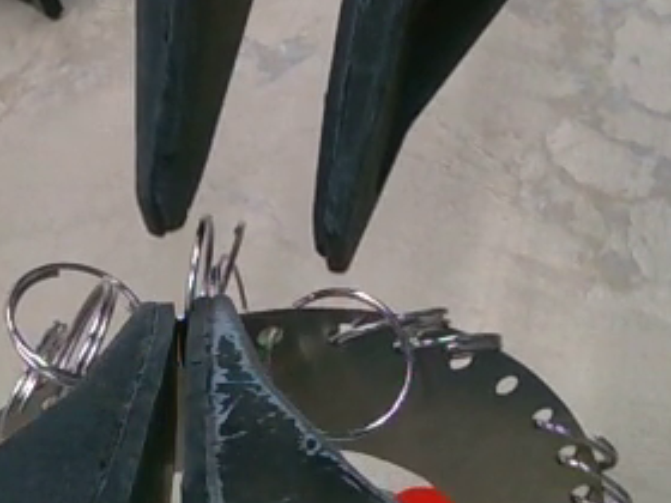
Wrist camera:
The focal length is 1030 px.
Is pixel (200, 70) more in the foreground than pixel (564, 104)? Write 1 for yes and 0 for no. 1
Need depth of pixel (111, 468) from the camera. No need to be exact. about 9 centimeters
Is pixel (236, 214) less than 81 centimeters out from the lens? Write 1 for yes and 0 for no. 1
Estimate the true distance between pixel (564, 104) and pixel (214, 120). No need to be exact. about 24 centimeters
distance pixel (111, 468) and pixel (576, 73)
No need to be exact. about 34 centimeters
